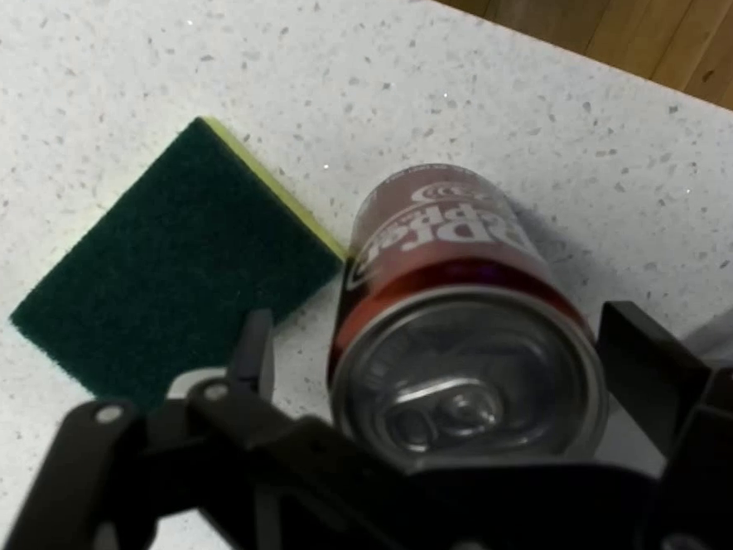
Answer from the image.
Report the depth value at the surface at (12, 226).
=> 0.221m
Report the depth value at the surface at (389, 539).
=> 0.073m
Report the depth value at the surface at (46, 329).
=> 0.218m
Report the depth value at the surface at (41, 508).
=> 0.081m
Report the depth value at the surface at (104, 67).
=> 0.199m
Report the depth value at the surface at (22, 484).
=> 0.268m
